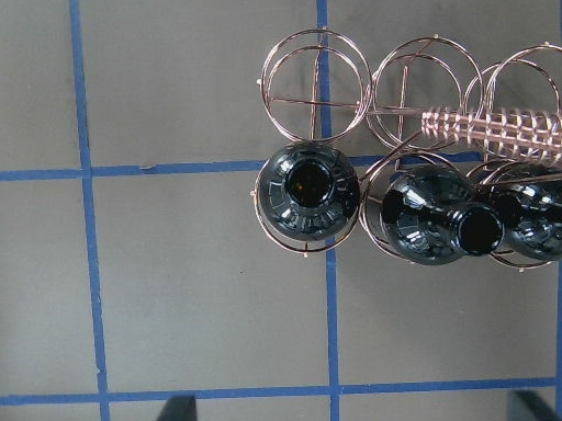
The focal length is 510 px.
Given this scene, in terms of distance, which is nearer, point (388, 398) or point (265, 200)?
point (265, 200)

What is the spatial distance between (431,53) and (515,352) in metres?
0.32

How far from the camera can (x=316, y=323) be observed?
52.5cm

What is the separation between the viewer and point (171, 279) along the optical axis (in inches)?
20.90

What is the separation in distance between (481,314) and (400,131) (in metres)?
0.21

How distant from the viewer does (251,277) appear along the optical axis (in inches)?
20.66

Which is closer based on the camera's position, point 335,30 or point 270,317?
point 335,30

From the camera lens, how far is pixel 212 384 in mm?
539

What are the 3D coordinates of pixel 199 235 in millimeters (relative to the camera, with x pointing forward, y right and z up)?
(524, -83, -25)

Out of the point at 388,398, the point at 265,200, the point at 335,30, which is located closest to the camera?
the point at 265,200

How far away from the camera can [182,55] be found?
1.663ft

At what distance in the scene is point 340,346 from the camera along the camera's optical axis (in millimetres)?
525

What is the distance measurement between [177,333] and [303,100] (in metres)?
0.27

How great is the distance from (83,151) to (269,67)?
205 millimetres

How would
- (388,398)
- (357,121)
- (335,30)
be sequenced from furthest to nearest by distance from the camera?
(388,398) → (335,30) → (357,121)

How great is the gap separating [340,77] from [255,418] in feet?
1.20

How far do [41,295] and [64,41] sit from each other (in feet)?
0.85

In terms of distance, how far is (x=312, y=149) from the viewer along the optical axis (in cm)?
35.0

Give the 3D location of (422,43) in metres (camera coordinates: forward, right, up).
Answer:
(0.489, 0.138, 0.164)

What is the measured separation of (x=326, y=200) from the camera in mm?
258

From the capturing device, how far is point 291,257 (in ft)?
1.70

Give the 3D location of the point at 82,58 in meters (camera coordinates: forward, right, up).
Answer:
(0.514, -0.195, 0.150)

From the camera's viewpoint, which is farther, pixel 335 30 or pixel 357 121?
pixel 335 30
